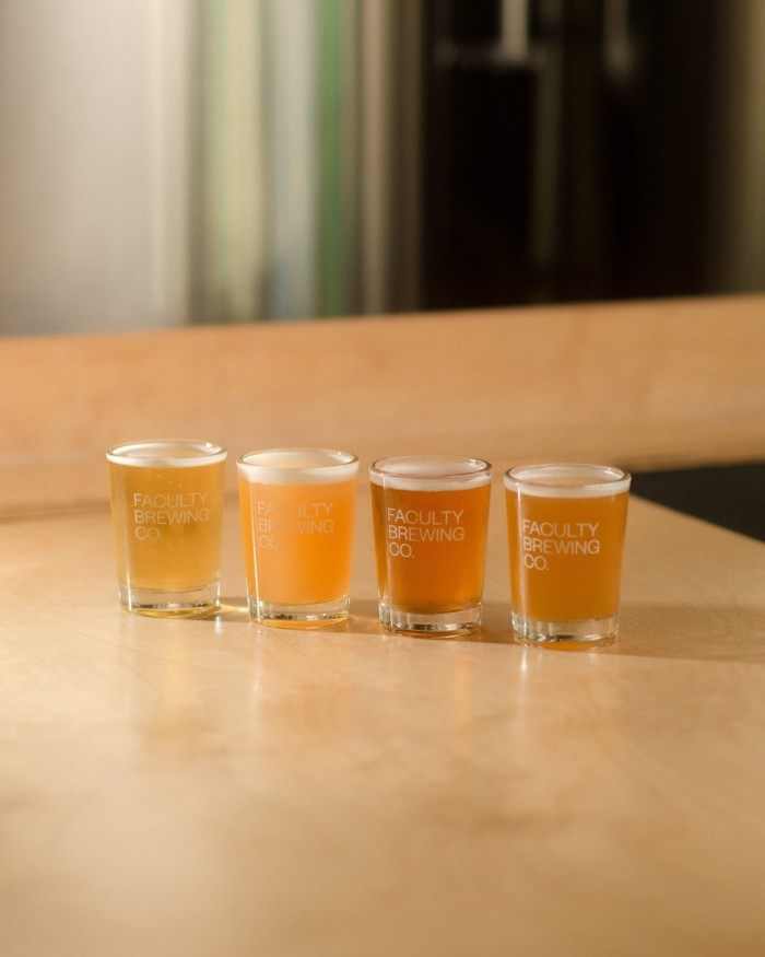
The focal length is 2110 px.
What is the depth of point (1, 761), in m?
0.904
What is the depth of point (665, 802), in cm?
86.5
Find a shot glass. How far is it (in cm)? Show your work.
Location: (565, 551)
Edges: (565, 645), (567, 464)
Size in pixels = sqrt((567 - 565)**2 + (645 - 464)**2) = 181 px
True size ~ 8.9 cm
Depth = focal length * true size / size in pixels = 2110 * 8.9 / 181 = 103.8 cm
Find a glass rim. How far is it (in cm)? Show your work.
Location: (569, 488)
Edges: (503, 478), (631, 480)
Size in pixels = sqrt((631 - 503)**2 + (480 - 478)**2) = 128 px
True size ~ 6.4 cm
Depth = focal length * true size / size in pixels = 2110 * 6.4 / 128 = 105.5 cm
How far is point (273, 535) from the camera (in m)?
1.063
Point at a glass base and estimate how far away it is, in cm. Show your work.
Location: (566, 632)
Edges: (514, 630), (615, 632)
Size in pixels = sqrt((615 - 514)**2 + (632 - 630)**2) = 101 px
True size ~ 5.0 cm
Depth = focal length * true size / size in pixels = 2110 * 5.0 / 101 = 104.5 cm
